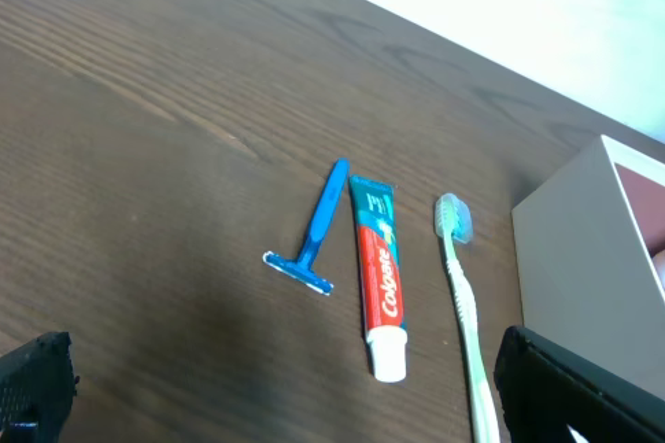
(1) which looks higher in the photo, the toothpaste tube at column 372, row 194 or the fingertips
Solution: The toothpaste tube at column 372, row 194.
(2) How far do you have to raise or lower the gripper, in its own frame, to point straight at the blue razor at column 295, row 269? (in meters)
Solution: Down 0.081 m.
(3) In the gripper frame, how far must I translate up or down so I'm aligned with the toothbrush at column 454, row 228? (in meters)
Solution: Down 0.091 m.
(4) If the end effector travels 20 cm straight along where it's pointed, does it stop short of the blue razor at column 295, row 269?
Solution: No.
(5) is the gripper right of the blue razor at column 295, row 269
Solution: No.
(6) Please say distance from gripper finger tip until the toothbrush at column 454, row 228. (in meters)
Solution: About 0.264 m.
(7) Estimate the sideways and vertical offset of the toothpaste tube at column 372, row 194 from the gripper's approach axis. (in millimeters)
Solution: Right 68 mm and down 65 mm.
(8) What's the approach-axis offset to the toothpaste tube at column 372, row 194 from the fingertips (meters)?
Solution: About 0.214 m.
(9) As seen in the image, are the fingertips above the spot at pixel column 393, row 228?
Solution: No.
